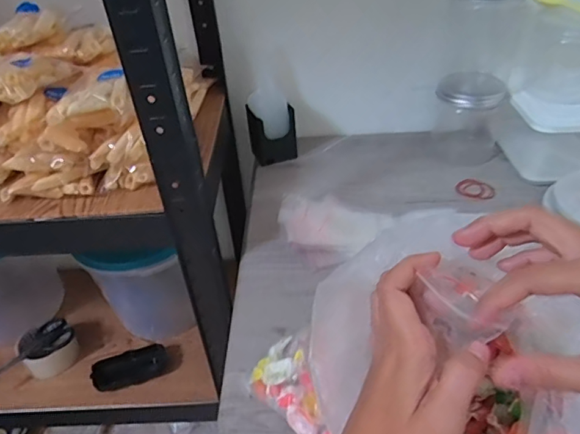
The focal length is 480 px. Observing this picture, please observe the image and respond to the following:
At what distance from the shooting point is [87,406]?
738mm

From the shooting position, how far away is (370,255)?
13.25 inches

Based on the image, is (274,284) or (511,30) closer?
(274,284)

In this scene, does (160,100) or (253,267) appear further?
(253,267)

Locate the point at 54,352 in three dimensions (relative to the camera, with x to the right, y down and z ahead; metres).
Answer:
(-0.388, 0.223, 0.794)

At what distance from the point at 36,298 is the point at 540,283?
0.867 meters

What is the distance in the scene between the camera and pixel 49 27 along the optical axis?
0.550m

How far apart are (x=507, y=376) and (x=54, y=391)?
0.734 meters

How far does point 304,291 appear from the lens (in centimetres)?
51.1

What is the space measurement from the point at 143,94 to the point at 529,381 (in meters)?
0.351

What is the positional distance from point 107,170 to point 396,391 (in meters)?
0.397

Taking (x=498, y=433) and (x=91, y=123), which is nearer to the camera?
(x=498, y=433)

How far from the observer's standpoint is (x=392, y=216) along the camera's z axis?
58.1cm

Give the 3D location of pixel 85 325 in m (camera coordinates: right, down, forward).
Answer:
(-0.367, 0.195, 0.869)

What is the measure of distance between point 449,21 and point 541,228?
54.2 cm

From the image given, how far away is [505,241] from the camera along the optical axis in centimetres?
27.6

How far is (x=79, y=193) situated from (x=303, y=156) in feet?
1.126

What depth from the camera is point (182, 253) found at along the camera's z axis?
53.0cm

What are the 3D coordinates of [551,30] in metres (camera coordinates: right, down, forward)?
(0.324, -0.231, 0.598)

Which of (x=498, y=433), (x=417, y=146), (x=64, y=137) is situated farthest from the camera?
(x=417, y=146)

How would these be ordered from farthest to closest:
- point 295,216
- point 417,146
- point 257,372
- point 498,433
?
point 417,146
point 295,216
point 257,372
point 498,433

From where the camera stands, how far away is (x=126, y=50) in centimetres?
38.7

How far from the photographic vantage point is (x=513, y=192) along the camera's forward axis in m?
0.619
